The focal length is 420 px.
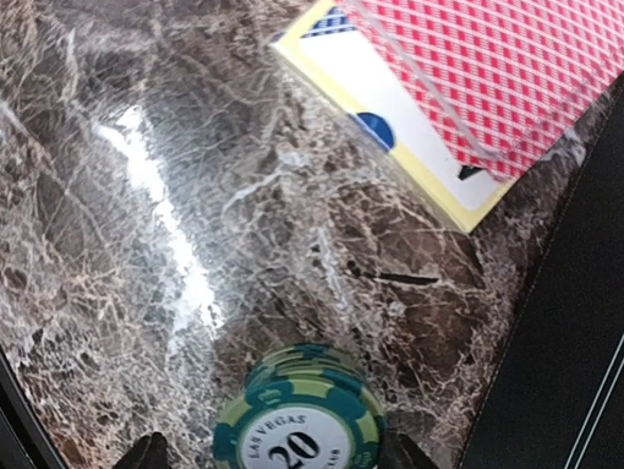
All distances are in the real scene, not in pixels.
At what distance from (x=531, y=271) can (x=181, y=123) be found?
112 millimetres

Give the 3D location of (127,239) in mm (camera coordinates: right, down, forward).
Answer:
(-55, 1, 117)

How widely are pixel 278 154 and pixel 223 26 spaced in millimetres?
42

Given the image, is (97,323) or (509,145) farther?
(97,323)

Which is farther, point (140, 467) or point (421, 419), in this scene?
point (421, 419)

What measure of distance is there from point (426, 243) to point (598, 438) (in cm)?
10.5

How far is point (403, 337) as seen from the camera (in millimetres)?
118

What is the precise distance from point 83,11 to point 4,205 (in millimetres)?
72

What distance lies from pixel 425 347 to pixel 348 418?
4.0 cm

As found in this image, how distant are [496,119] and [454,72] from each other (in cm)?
1.2

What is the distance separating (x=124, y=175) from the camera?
0.378ft

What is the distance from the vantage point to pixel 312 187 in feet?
0.376

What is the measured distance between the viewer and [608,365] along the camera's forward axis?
4.55 inches

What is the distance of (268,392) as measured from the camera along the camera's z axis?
88mm

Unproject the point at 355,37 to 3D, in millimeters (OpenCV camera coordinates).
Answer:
(11, -46, 90)

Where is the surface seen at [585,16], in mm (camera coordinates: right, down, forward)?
(63, -49, 72)

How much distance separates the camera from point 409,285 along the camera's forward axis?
0.117 metres

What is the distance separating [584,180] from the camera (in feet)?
0.360

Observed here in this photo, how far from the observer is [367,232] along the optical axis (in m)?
0.115

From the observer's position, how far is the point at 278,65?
0.365 feet

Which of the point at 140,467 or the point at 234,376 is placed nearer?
the point at 140,467
